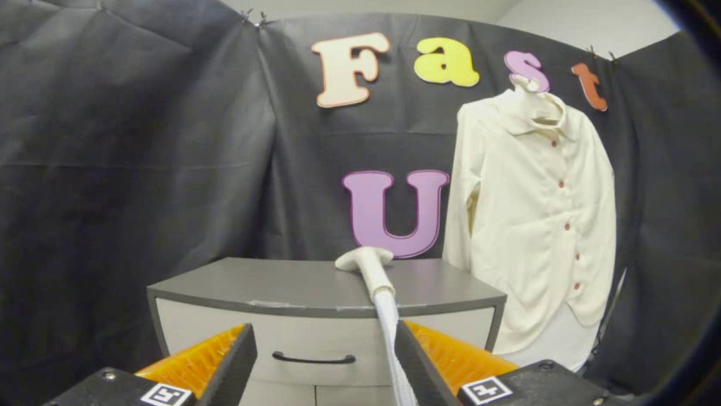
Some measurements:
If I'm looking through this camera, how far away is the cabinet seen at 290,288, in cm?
Approximately 40.1 cm.

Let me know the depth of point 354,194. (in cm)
Approximately 84.7 cm.

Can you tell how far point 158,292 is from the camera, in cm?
Approximately 32.9 cm.

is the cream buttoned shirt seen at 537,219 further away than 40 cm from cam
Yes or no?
Yes.

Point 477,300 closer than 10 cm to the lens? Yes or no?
No.

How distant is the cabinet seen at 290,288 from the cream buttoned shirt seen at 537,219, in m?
Approximately 0.483 m.

